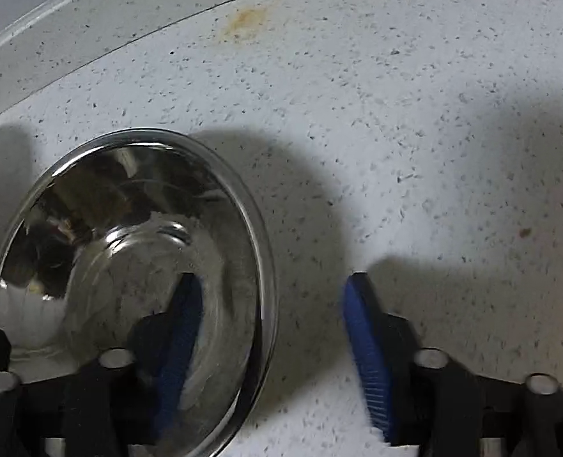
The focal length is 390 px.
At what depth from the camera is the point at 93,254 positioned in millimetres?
172

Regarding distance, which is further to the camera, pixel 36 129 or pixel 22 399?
pixel 36 129

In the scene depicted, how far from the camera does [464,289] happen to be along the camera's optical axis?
13.9 centimetres

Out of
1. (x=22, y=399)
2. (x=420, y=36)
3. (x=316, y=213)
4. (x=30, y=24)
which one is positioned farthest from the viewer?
(x=30, y=24)

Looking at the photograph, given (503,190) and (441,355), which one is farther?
(503,190)

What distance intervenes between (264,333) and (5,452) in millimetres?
80

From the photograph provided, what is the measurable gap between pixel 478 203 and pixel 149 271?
14.5 centimetres

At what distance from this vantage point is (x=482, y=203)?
0.15 metres

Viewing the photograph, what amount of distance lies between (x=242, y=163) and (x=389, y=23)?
0.12 m

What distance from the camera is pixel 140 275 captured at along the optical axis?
167 millimetres

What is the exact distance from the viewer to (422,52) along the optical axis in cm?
18.5

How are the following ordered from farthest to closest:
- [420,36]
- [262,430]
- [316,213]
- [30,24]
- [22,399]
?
1. [30,24]
2. [420,36]
3. [316,213]
4. [262,430]
5. [22,399]

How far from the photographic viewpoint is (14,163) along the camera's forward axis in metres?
0.22

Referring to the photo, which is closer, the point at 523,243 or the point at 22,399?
the point at 22,399

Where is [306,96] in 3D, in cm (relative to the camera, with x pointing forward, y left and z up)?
(18.8, -1.3, 6.6)

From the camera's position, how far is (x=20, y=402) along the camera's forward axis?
67 millimetres

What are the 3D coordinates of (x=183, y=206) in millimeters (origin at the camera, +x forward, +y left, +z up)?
(161, 41, 9)

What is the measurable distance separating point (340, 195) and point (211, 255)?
0.06 metres

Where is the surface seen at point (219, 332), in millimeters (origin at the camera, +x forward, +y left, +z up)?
(149, 24, -41)

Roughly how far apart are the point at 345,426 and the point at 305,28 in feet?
0.67

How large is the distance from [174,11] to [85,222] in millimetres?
171

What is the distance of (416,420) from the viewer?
73 mm

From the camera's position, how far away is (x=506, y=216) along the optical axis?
0.14 meters
